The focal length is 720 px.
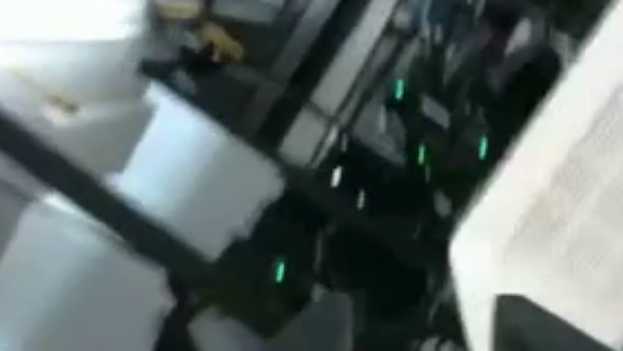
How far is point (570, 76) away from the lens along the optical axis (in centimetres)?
38.2

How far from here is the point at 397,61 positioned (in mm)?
4211

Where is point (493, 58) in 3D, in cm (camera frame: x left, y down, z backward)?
(-15.6, -9.9, -60.9)

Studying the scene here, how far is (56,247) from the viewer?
4.265 metres

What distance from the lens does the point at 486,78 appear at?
0.606 meters

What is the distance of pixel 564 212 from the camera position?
0.379 m

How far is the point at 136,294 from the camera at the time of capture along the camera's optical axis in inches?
164.71

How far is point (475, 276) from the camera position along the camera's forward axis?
36.5 cm

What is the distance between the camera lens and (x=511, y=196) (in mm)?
385

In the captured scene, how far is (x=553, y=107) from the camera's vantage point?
15.12 inches
